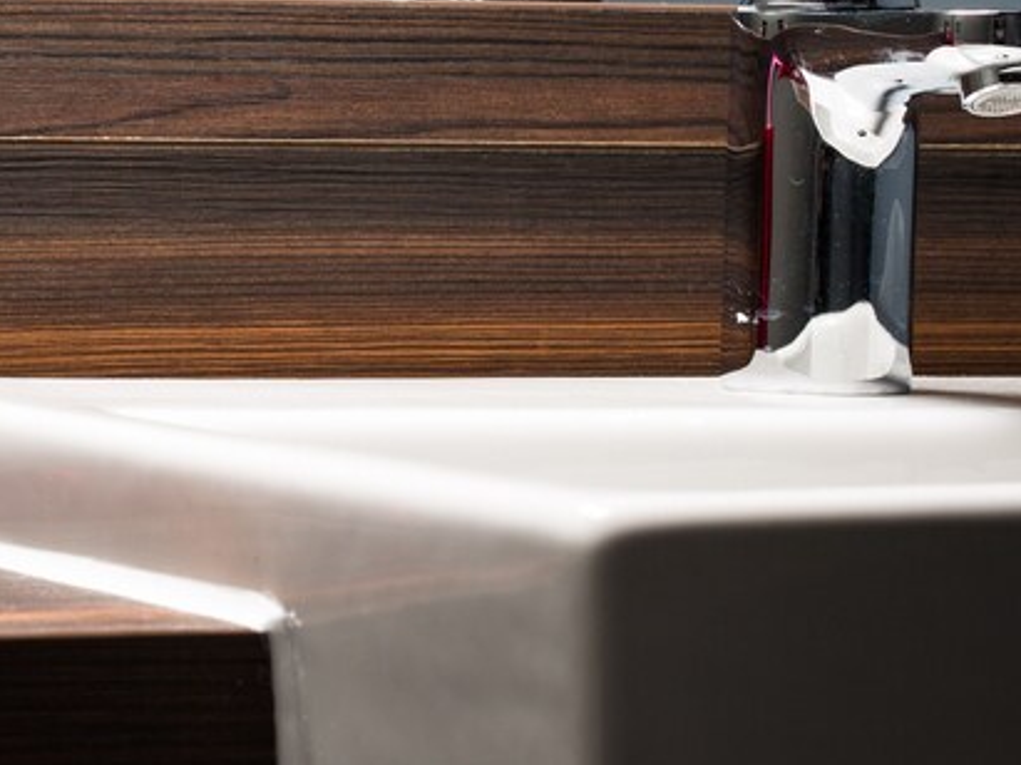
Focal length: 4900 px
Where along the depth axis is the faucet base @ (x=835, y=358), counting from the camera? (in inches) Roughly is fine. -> Roughly 55 in.
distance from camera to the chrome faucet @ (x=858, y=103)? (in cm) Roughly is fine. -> Roughly 140 cm.
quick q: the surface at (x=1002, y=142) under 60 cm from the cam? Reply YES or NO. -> NO.
